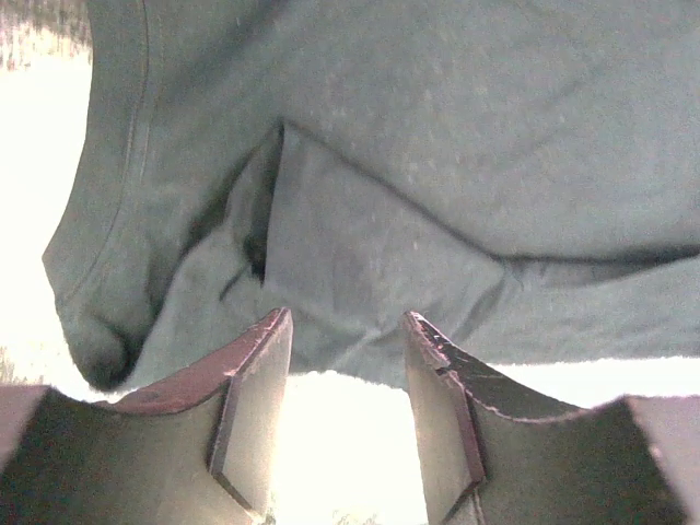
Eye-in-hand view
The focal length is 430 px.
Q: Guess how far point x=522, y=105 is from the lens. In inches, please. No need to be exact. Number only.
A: 11
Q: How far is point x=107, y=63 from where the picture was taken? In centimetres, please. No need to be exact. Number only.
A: 18
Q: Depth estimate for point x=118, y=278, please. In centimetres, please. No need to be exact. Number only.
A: 22
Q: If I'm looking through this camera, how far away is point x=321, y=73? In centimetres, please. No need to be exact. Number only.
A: 22
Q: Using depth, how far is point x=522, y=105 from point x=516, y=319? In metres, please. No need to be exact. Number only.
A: 0.18
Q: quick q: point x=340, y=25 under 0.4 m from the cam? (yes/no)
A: yes
